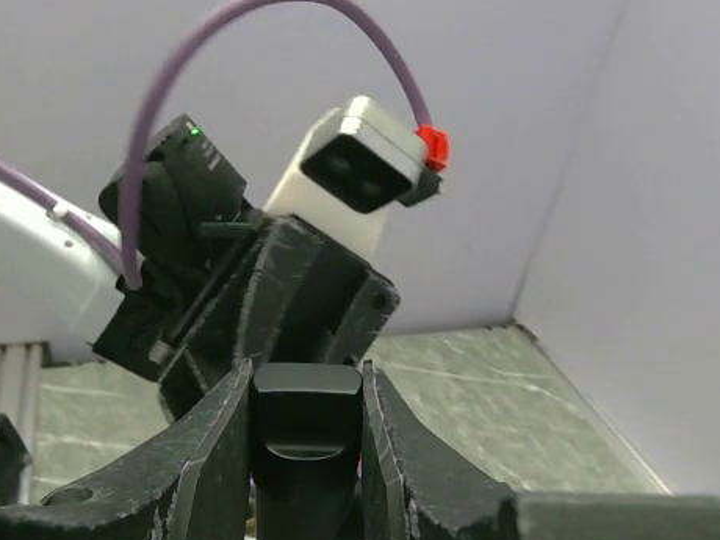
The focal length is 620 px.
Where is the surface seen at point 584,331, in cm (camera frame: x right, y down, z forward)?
(32.9, 9.1, 91.5)

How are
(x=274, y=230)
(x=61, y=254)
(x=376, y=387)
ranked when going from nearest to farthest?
(x=376, y=387) < (x=274, y=230) < (x=61, y=254)

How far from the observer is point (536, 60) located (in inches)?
32.01

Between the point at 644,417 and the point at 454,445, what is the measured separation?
261 mm

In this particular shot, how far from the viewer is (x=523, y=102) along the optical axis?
0.841m

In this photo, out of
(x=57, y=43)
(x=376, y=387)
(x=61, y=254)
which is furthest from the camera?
(x=57, y=43)

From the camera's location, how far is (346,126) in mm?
251

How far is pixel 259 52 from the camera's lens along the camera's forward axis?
68.4cm

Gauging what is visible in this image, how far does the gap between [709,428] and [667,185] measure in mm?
293

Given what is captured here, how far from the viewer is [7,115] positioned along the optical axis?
24.72 inches

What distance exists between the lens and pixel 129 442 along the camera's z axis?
26.79 inches

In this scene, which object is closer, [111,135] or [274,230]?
[274,230]

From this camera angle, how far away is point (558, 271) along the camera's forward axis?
0.960 metres

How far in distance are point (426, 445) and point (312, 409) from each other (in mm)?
40

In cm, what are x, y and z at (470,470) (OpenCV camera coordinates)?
(1.5, 2.8, 8.6)

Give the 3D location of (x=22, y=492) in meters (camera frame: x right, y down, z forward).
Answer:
(-0.347, 0.228, 0.600)

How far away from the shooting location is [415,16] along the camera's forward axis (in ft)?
2.378

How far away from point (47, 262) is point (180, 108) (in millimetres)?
386

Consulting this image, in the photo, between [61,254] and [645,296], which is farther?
[645,296]

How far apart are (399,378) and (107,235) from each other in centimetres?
57.2

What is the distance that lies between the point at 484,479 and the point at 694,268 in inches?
29.77

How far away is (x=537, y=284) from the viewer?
1006 millimetres
